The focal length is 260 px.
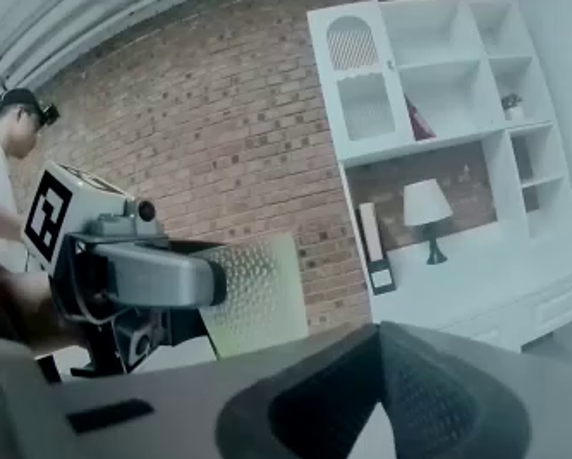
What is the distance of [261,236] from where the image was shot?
4.342 ft

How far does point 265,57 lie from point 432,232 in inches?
47.62

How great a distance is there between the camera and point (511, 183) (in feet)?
2.521

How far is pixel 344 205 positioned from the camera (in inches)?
46.94

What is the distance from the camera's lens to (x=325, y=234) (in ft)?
4.038

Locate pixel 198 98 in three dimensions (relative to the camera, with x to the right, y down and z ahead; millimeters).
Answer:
(-502, -673, 1349)

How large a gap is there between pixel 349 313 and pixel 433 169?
2.719 ft

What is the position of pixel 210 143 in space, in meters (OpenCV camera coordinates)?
(-0.403, -0.427, 1.350)

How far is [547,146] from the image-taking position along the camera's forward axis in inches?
28.13

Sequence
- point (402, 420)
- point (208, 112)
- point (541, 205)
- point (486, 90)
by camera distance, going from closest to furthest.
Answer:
point (402, 420)
point (486, 90)
point (541, 205)
point (208, 112)

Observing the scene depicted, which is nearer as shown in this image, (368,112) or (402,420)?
(402,420)

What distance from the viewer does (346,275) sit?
121.9 cm

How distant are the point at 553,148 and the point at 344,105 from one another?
94.9 cm

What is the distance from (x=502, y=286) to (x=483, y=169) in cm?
75.2

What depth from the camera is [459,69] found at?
2.619ft

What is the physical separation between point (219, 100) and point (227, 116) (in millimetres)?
105

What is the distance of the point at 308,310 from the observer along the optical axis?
1291 millimetres

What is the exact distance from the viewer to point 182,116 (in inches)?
54.37

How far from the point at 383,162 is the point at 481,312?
0.830m

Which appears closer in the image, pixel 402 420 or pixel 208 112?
pixel 402 420

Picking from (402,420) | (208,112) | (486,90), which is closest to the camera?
(402,420)

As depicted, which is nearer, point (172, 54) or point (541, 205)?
point (541, 205)

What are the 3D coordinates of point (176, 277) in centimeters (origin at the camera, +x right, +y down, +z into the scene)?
(-5.7, 2.5, 14.0)
